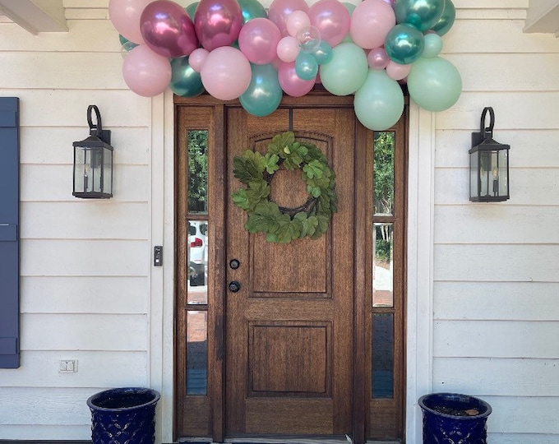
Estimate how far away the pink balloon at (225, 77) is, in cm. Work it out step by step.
Opposite edges: (226, 46), (226, 100)
Real size: about 24.0 cm
Size in the image = 100 - 46 = 54 px
Focal length: about 510 px
Depth = focal length * real size / size in the image = 510 * 24.0 / 54 = 226.7 cm
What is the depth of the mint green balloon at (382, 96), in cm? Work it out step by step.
Opposite edges: (379, 70), (379, 131)
Real size: about 28.5 cm
Size in the image = 131 - 70 = 61 px
Depth = focal length * real size / size in the image = 510 * 28.5 / 61 = 238.3 cm
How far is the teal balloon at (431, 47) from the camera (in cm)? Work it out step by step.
Opposite edges: (431, 32), (431, 58)
Real size: about 11.6 cm
Size in the image = 58 - 32 = 26 px
Depth = focal length * real size / size in the image = 510 * 11.6 / 26 = 227.5 cm
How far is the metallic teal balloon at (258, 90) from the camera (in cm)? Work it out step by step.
Opposite edges: (260, 64), (260, 117)
Real size: about 24.3 cm
Size in the image = 117 - 64 = 53 px
Depth = focal length * real size / size in the image = 510 * 24.3 / 53 = 233.8 cm
